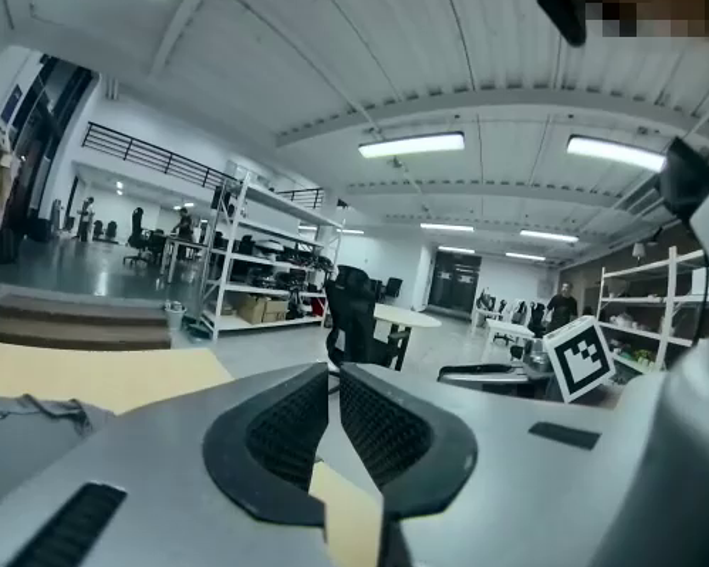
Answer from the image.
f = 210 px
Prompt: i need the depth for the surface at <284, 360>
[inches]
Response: About 87.6in.

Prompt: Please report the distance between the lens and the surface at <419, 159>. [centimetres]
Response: About 277.0cm.

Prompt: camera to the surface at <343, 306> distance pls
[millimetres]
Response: About 1564mm.

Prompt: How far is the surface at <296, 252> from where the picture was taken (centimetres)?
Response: About 304.5cm.

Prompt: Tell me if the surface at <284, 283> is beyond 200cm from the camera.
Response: Yes.

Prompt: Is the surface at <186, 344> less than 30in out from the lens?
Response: No.

